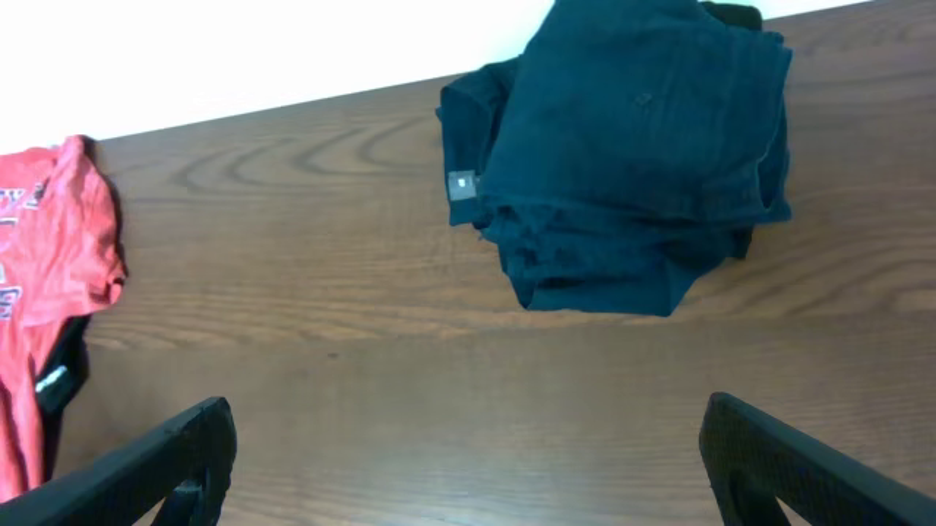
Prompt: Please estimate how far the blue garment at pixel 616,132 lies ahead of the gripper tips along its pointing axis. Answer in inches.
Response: About 15 inches.

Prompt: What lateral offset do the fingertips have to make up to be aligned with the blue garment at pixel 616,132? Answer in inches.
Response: Right 5 inches.

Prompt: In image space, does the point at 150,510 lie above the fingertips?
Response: No.

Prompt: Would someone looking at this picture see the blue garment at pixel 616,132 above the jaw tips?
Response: Yes.

